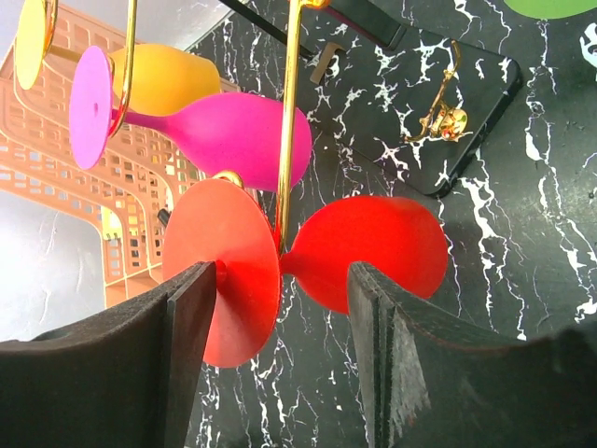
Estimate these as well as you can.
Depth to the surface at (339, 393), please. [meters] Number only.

0.433

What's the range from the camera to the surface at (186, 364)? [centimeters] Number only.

11.2

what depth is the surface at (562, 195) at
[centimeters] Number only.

30.5

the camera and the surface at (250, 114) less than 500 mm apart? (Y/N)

Y

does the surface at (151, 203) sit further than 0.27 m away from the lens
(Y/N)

Y

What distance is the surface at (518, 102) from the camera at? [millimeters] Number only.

330

